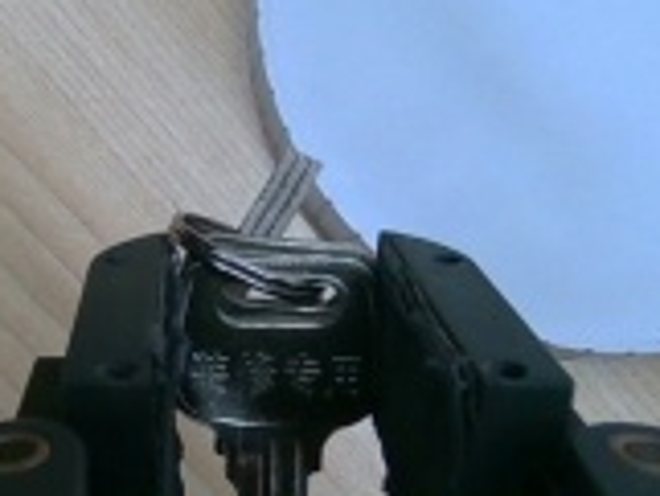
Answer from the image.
Input: Give me the depth of the spot at pixel (243, 334).
Output: 98 millimeters
Input: Give me the depth of the spot at pixel (379, 59).
Output: 220 millimeters
Input: Give me the depth of the silver key located at (272, 444).
Output: 100 millimeters
Input: Give me the depth of the spot at pixel (305, 260).
Output: 104 millimeters
